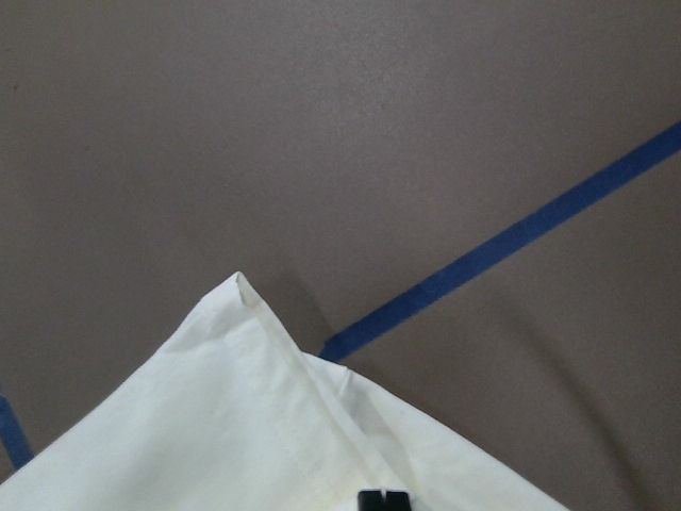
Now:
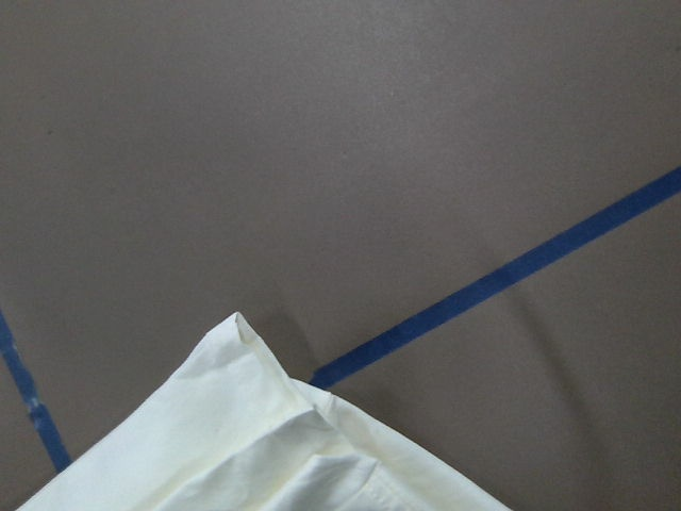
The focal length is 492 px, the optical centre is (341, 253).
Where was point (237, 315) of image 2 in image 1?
[238, 275]
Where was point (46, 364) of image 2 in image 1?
[8, 348]
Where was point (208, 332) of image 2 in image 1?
[203, 297]
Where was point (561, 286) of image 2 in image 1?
[599, 234]
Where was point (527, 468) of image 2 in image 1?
[575, 440]
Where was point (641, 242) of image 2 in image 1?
out of view
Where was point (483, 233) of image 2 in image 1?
[510, 179]
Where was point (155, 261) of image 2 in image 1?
[139, 224]
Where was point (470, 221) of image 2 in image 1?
[496, 167]
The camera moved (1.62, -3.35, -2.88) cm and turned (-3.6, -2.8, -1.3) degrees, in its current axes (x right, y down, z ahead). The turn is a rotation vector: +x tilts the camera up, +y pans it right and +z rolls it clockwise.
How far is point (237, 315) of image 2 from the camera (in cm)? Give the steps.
Same point in image 1: (238, 275)
Lens distortion: small
Corrected for the turn = (238, 275) rotated by (3.6, 2.8, 1.3) degrees = (263, 242)
Shift in y = 242 - 315 = -73 px
Pixels from centre = 242 - 253 = -11 px
Depth = (focal length * move down - pixels from centre * move ahead) / shift = (492 * (-3.35) - (-11) * (-2.88)) / (-73) = (-1648.2 - 31.68) / (-73) = -1679.88 / (-73) = 23.0 cm
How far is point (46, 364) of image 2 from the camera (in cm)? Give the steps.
Same point in image 1: (8, 348)
Lens distortion: small
Corrected for the turn = (8, 348) rotated by (3.6, 2.8, 1.3) degrees = (43, 307)
Shift in y = 307 - 364 = -57 px
Pixels from centre = 307 - 253 = 54 px
Depth = (focal length * move down - pixels from centre * move ahead) / shift = (492 * (-3.35) - 54 * (-2.88)) / (-57) = (-1648.2 - (-155.52)) / (-57) = -1492.68 / (-57) = 26.2 cm
